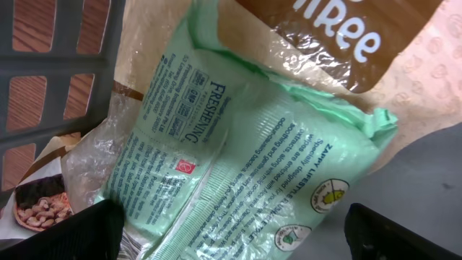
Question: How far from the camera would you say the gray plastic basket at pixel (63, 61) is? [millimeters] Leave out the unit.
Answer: 98

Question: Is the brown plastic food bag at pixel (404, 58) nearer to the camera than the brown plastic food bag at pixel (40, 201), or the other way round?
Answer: brown plastic food bag at pixel (404, 58)

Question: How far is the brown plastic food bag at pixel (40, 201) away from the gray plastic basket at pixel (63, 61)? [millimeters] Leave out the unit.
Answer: 79

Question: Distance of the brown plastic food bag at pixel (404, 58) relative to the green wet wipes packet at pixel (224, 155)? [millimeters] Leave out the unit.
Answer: 67

